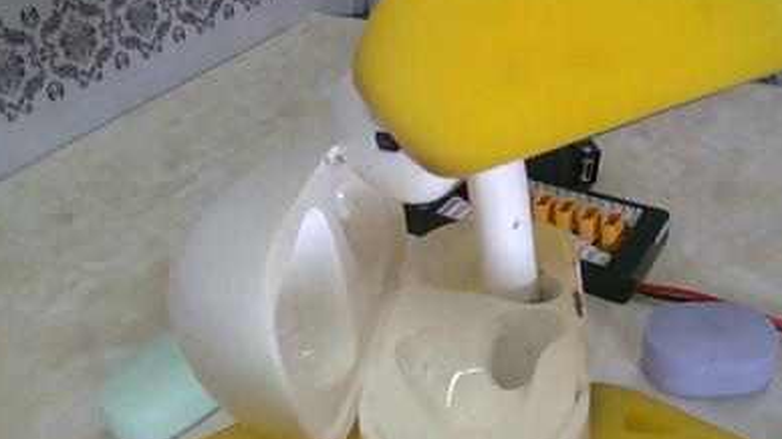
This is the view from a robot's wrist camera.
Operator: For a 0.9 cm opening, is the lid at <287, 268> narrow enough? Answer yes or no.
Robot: No.
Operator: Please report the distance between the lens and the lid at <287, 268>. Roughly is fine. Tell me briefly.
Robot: The lid at <287, 268> appears at a camera distance of 7 cm.
